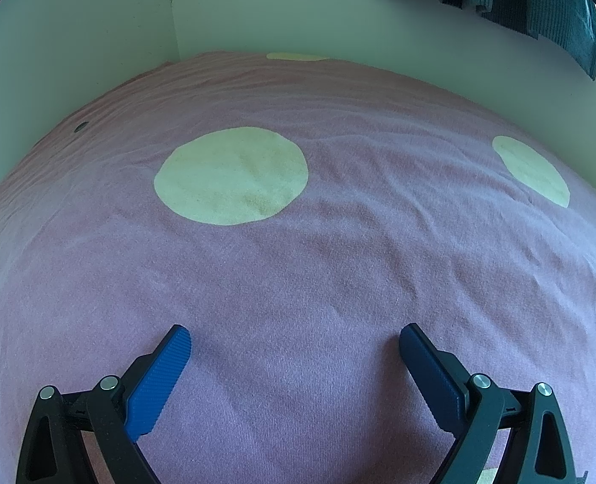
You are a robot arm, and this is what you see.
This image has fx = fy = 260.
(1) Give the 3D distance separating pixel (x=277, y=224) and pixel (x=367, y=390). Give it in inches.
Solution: Roughly 4.0 inches
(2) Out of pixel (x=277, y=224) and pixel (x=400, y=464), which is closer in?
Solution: Pixel (x=400, y=464)
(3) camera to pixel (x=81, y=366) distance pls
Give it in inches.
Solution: Roughly 3.9 inches
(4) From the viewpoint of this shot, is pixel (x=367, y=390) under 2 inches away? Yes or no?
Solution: No
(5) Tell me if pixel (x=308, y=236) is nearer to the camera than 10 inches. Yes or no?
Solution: Yes
